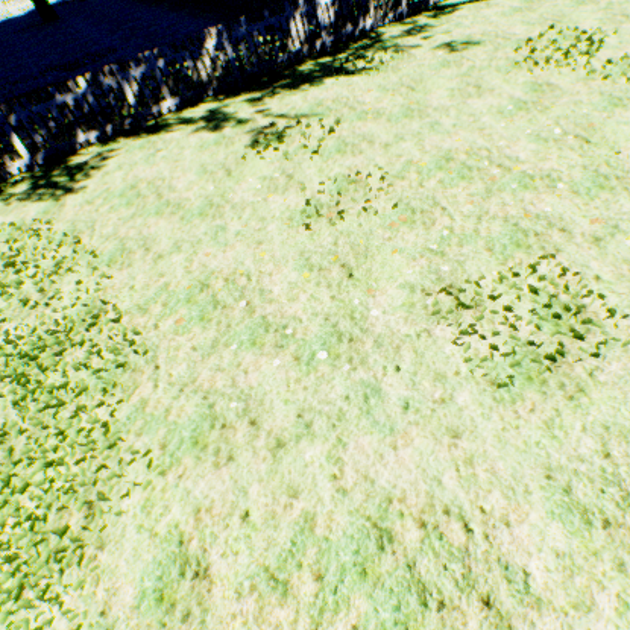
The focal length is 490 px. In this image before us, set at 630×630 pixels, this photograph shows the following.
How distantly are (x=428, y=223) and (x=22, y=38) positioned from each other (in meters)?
30.7

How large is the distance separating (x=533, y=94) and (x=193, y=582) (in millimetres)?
8621

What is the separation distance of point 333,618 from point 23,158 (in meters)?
12.7

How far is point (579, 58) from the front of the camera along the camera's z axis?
8777 millimetres

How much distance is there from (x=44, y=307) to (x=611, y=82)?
9315mm

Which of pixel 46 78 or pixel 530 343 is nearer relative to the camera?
pixel 530 343

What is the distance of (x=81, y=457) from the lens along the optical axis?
4.67 metres

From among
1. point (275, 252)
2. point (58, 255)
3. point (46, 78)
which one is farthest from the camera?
point (46, 78)

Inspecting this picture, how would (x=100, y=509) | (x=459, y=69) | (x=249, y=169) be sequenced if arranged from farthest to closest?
(x=459, y=69) → (x=249, y=169) → (x=100, y=509)

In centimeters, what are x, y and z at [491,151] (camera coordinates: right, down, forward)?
(263, -241, 708)

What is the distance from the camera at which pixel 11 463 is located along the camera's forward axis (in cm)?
494

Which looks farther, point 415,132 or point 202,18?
point 202,18

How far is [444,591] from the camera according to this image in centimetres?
302

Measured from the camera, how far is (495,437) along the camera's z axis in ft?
12.2

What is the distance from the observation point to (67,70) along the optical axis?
61.3 feet

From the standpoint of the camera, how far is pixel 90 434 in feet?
16.0

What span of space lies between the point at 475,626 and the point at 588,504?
3.72 feet

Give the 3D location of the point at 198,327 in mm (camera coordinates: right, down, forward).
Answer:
(-1324, 157, 5777)

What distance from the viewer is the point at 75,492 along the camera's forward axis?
4.42 metres

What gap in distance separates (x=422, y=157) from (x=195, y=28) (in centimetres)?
1576

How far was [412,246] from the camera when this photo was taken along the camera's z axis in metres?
5.86

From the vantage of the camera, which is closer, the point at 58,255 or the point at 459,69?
the point at 58,255

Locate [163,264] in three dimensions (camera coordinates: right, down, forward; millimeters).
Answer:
(-2069, -675, 7020)
